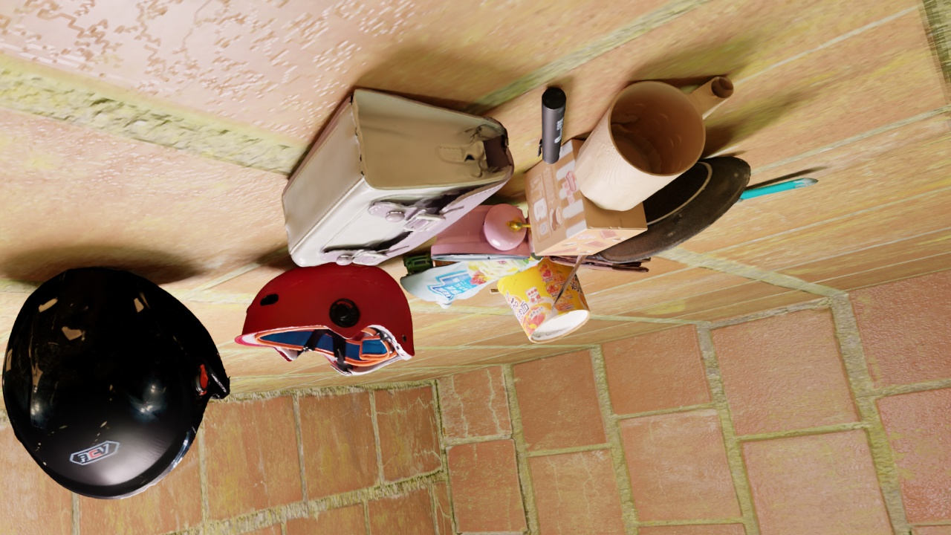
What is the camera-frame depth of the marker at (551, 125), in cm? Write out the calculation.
Edges: (554, 86), (551, 164)
Actual span across the line of sight ≈ 6.9 cm
Apparent span = √((554 − 551)² + (164 − 86)²) = 78 px
Focal length ≈ 680 px
Distance from the camera = focal length × actual span ÷ apparent span = 680 × 6.9 ÷ 78 = 60.2 cm
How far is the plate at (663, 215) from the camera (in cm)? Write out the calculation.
Edges: (608, 261), (745, 160)
Actual span across the line of sight ≈ 18.2 cm
Apparent span = √((745 − 608)² + (261 − 160)²) = 170 px
Distance from the camera = focal length × actual span ÷ apparent span = 680 × 18.2 ÷ 170 = 72.8 cm
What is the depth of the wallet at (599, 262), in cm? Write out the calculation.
Edges: (548, 256), (648, 262)
Actual span across the line of sight ≈ 15.3 cm
Apparent span = √((648 − 548)² + (262 − 256)²) = 100 px
Distance from the camera = focal length × actual span ÷ apparent span = 680 × 15.3 ÷ 100 = 104.0 cm
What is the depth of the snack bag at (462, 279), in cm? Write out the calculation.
Edges: (402, 288), (541, 258)
Actual span across the line of sight ≈ 20.6 cm
Apparent span = √((541 − 402)² + (288 − 258)²) = 142 px
Distance from the camera = focal length × actual span ÷ apparent span = 680 × 20.6 ÷ 142 = 98.6 cm
